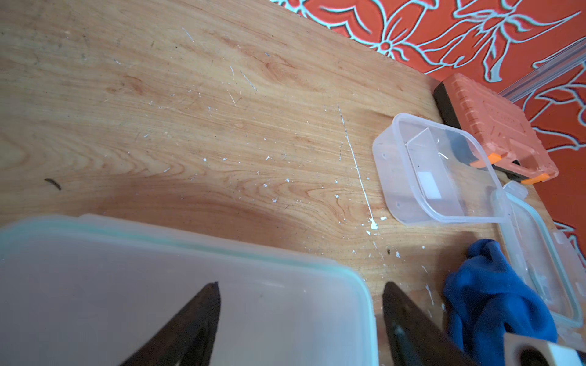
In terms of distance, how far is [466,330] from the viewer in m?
0.226

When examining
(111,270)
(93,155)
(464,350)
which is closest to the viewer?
(111,270)

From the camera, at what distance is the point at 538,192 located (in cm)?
53.7

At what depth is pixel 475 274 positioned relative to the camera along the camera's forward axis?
0.236 meters

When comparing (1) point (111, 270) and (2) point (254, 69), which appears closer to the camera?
(1) point (111, 270)

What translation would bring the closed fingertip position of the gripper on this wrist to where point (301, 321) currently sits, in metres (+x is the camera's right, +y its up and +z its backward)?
(0.005, -0.067, -0.082)

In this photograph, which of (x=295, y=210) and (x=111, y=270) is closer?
(x=111, y=270)

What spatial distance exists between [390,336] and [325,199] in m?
0.159

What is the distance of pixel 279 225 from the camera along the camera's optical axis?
0.204 meters

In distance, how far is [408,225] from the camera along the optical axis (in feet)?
0.870

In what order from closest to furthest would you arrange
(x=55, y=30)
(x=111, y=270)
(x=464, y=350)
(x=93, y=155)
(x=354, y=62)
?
(x=111, y=270) < (x=93, y=155) < (x=55, y=30) < (x=464, y=350) < (x=354, y=62)

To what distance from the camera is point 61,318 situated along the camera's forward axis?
0.125 metres

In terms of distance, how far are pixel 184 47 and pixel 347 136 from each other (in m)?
0.232

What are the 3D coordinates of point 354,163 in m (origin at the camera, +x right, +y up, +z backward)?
(0.079, 0.017, -0.282)

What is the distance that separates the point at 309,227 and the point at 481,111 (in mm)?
432

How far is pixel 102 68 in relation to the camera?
0.634ft

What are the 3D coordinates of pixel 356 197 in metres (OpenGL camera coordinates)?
(0.075, -0.024, -0.259)

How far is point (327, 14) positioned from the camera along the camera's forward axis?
41.5 centimetres

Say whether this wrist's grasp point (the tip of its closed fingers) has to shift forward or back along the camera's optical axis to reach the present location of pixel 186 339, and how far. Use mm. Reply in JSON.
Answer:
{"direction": "back", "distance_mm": 23}

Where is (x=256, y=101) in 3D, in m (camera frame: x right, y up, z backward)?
(-0.050, 0.088, -0.255)

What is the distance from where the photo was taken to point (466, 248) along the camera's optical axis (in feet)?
1.012

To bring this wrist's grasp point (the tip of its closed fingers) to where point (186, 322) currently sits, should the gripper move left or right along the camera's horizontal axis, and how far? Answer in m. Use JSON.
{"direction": "left", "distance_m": 0.038}

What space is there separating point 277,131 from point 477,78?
0.666 m

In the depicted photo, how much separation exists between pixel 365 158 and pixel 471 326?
21.3cm

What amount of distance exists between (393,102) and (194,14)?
34.7 centimetres

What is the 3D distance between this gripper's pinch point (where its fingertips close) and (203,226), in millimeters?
114
